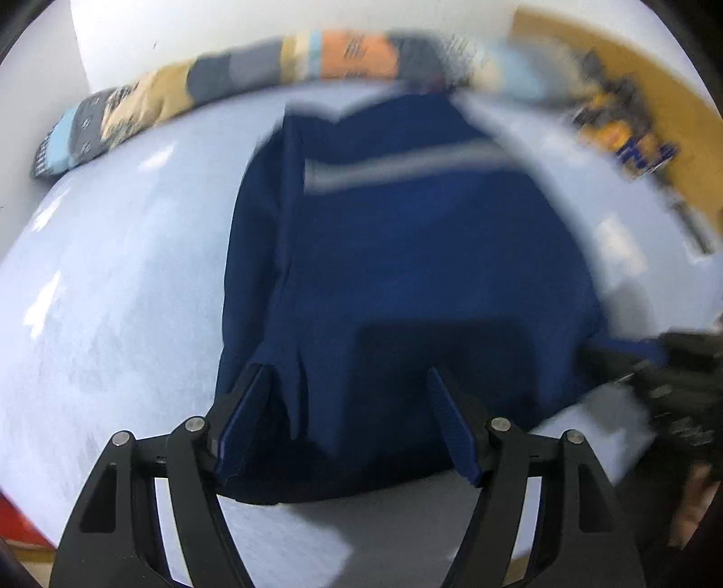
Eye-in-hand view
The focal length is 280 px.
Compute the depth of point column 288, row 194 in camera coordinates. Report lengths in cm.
Approximately 16.4 centimetres.
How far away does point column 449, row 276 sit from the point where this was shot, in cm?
Around 13.3 centimetres.
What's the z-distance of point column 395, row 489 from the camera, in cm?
Estimated at 11.2 centimetres.
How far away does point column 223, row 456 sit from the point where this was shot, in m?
Its depth is about 0.061 metres.
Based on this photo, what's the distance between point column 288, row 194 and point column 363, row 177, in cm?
They're about 5.1 centimetres apart.
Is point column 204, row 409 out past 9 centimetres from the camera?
Yes
